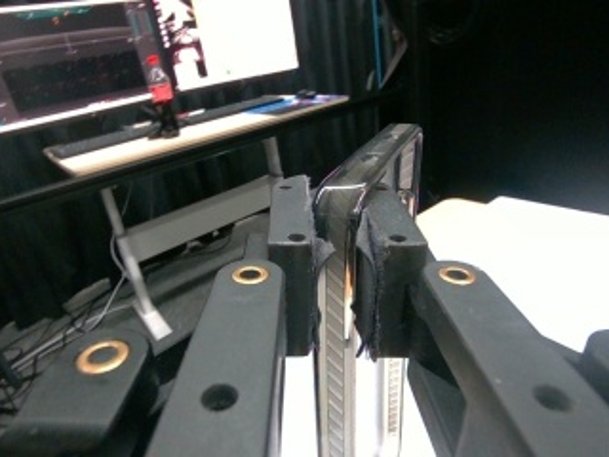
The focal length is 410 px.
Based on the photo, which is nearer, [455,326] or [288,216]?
[455,326]

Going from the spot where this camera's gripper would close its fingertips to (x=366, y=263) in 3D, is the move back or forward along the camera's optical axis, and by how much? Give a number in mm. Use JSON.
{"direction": "back", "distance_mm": 26}

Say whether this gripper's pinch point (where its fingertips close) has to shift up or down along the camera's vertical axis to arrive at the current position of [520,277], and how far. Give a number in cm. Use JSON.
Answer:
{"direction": "down", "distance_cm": 5.2}

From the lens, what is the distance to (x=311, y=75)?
2.39 m

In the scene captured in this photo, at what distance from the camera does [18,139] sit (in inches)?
62.87

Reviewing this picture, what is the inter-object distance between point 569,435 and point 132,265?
1.71 meters

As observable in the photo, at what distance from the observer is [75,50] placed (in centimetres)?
134.7

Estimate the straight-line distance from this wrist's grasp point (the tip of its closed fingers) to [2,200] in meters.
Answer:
1.01

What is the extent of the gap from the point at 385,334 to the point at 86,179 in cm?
102.6

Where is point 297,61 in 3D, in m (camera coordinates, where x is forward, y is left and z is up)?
(1.854, 0.031, 0.751)

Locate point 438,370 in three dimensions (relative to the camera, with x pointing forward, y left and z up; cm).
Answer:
(7.7, -2.5, -2.6)

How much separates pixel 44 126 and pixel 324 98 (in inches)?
38.38

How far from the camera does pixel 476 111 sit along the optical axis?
1.44 m

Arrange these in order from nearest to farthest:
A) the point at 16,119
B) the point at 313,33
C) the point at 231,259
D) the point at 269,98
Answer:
the point at 16,119
the point at 269,98
the point at 231,259
the point at 313,33

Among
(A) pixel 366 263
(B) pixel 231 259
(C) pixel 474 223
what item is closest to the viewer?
(A) pixel 366 263

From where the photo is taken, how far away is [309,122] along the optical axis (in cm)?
133.2

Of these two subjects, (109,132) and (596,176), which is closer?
(596,176)

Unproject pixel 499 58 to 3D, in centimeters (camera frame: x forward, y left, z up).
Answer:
(130.1, -61.7, 53.9)

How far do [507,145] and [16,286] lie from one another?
199.4cm

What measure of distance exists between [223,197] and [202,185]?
0.977 ft

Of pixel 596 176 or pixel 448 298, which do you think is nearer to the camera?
pixel 448 298

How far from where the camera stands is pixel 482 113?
55.91 inches

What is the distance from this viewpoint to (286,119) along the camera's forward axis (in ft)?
4.22

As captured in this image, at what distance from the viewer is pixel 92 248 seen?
1906 millimetres

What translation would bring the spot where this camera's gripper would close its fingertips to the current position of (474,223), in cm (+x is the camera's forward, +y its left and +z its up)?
(52.2, -25.2, 1.4)

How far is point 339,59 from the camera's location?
8.173 ft

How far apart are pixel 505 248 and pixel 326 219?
0.54m
